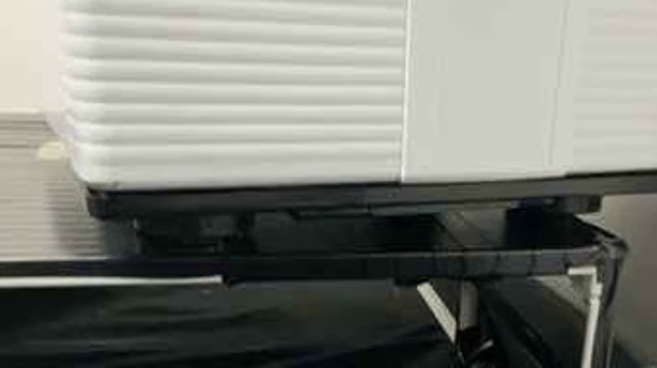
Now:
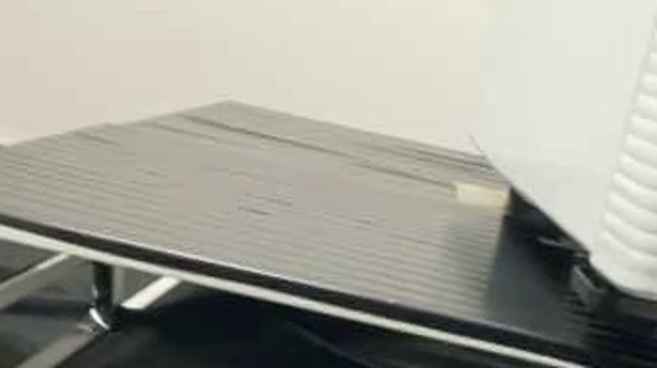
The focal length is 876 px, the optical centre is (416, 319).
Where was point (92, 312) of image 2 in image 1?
out of view
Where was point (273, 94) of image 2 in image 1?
out of view
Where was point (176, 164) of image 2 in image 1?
out of view
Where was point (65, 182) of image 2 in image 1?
out of view
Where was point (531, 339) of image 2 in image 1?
[60, 264]
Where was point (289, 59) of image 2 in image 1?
out of view
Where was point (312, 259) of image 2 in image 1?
out of view
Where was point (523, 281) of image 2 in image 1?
[79, 215]
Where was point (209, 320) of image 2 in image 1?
out of view
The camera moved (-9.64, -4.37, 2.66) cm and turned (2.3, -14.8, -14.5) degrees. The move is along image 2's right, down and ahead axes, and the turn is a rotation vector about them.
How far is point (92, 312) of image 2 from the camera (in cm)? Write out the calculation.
Same point in image 1: out of view, so can't triangulate
Depth by eye ≈ 70.4 cm
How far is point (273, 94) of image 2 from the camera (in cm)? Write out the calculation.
Same point in image 1: out of view, so can't triangulate
Depth by eye ≈ 104.5 cm
